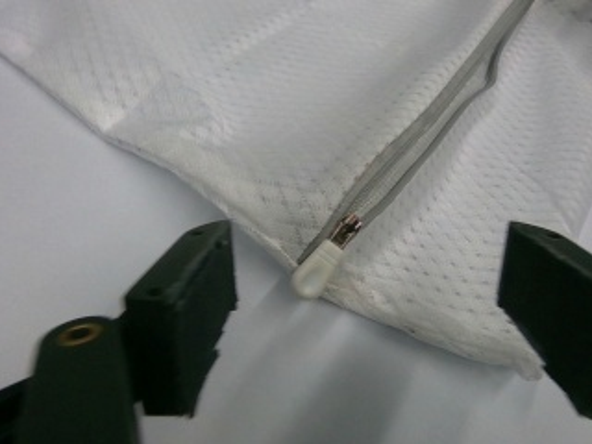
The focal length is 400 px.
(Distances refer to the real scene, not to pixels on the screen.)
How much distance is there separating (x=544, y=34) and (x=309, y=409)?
25.9cm

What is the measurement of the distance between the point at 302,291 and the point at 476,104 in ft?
0.456

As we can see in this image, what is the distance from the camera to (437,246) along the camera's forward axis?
151 millimetres

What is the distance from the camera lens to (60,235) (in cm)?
14.9

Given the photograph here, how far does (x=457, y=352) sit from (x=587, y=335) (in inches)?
2.60

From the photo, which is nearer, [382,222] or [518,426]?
[518,426]

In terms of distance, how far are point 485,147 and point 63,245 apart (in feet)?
0.588

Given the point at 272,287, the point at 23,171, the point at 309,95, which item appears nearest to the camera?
the point at 272,287

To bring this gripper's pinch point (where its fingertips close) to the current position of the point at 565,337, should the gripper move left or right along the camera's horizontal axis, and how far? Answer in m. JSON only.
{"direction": "right", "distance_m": 0.031}

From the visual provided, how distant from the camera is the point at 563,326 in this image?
0.073m

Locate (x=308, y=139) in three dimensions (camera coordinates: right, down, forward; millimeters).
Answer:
(6, -35, 170)

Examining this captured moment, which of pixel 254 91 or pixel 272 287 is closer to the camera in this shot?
pixel 272 287

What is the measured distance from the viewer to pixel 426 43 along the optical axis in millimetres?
221

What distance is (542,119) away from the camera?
0.196m

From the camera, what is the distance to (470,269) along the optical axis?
14.7 cm

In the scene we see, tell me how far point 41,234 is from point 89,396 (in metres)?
0.115

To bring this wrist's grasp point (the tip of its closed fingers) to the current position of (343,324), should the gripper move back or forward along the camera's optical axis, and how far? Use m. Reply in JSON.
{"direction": "forward", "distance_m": 0.023}

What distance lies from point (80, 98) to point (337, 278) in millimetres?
136

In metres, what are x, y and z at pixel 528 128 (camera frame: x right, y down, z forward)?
(0.117, -0.047, 0.191)

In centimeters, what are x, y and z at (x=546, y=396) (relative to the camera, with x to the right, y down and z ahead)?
(8.3, 5.8, 12.5)

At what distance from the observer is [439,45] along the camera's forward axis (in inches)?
8.25

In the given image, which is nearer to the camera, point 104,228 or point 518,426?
point 518,426

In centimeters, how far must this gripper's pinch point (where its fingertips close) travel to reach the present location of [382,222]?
4.3

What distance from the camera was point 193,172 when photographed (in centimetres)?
15.5

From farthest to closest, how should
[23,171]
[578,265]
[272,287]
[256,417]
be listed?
[23,171] > [272,287] > [256,417] > [578,265]

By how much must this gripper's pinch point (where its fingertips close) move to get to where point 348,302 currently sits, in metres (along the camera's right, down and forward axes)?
(-0.002, 0.020, 0.025)

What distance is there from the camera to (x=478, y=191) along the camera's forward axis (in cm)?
16.7
